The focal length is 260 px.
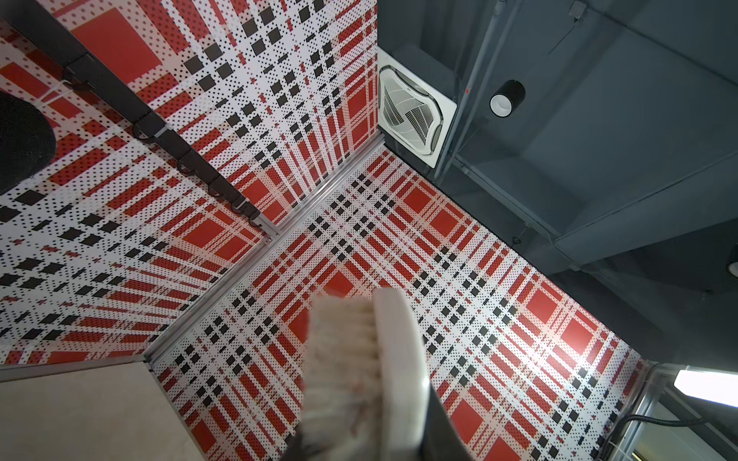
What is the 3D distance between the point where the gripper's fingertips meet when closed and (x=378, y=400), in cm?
3.7

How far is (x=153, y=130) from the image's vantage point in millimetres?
364

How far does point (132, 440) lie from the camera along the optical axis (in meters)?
0.510

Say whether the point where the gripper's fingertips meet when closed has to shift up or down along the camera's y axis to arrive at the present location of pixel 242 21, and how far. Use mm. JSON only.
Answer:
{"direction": "up", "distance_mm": 343}

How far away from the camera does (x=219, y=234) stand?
66.4cm

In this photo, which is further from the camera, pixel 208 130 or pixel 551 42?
pixel 551 42

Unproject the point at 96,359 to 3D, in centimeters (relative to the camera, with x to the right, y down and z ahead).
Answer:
(-64.1, 28.5, 59.9)

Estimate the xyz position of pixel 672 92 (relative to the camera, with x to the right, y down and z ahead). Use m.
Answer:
(2.127, -0.907, 1.838)

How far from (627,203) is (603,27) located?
1.341 metres

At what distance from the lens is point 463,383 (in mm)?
708

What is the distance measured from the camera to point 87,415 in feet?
1.581

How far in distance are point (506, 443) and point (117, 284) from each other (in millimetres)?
976

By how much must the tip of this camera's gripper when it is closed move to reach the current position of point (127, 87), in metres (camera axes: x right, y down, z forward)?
(-0.299, -0.211, 0.219)

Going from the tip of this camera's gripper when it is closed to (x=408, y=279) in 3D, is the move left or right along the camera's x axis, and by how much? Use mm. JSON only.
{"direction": "right", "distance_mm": 109}

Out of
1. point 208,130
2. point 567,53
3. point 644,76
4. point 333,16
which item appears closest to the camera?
point 208,130

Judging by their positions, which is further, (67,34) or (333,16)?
(333,16)

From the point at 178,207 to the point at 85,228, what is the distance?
0.441 feet

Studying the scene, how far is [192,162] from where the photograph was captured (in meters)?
0.438

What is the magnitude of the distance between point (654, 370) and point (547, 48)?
7.851 feet

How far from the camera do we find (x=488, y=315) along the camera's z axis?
76.2 cm

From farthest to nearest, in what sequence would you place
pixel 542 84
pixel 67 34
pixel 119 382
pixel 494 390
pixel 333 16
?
1. pixel 542 84
2. pixel 494 390
3. pixel 119 382
4. pixel 333 16
5. pixel 67 34

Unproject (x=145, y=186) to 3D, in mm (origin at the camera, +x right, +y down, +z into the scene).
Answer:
(-397, -68, 451)

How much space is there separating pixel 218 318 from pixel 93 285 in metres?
0.321

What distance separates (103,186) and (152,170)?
0.065 m

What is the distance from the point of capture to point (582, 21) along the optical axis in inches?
74.37

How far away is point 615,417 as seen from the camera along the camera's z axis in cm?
68.1

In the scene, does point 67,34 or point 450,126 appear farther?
point 450,126
